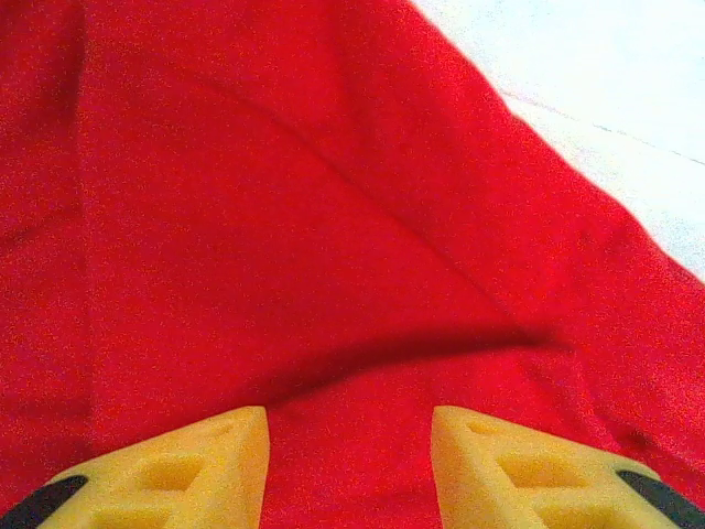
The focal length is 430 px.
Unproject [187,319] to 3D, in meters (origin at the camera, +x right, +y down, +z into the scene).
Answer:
(-0.046, 0.015, 0.125)

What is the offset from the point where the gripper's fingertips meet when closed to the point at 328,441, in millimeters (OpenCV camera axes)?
(-6, 17, 36)

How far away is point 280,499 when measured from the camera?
128mm

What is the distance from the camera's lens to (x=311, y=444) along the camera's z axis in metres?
0.128

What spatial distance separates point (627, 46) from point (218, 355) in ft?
0.508

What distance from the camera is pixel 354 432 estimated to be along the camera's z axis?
13.0 centimetres

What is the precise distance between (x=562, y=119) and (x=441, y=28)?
0.048 meters

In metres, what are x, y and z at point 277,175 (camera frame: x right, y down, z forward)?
(-0.019, -0.025, 0.121)

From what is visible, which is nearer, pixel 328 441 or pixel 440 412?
pixel 440 412

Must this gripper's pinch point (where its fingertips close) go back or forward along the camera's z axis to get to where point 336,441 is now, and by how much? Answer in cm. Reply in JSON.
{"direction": "forward", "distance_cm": 3.6}

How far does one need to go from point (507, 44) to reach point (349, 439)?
0.413ft

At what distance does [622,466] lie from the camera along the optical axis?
0.064 metres

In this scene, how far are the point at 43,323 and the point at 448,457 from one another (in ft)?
0.388

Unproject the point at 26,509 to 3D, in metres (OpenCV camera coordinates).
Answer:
(-0.042, 0.032, 0.056)

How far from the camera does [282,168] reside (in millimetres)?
121

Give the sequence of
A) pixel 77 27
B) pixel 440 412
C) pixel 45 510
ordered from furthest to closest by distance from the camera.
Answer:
pixel 77 27 → pixel 440 412 → pixel 45 510

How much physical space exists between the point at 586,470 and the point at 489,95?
9.5 centimetres

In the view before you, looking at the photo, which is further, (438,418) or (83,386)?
(83,386)

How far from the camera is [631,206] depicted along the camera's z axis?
14.5 centimetres

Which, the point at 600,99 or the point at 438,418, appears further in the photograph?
the point at 600,99

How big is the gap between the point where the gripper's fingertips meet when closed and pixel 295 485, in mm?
48

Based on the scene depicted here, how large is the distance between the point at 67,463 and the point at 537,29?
7.48 inches

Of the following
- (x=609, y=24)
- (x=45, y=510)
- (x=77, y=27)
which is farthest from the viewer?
(x=609, y=24)

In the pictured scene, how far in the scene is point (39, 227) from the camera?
12.0 cm

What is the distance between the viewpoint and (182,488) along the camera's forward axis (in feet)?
0.235

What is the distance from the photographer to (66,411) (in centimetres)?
12.7

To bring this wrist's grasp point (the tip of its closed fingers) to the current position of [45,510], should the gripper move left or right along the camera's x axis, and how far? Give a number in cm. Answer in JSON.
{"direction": "left", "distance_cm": 4.0}
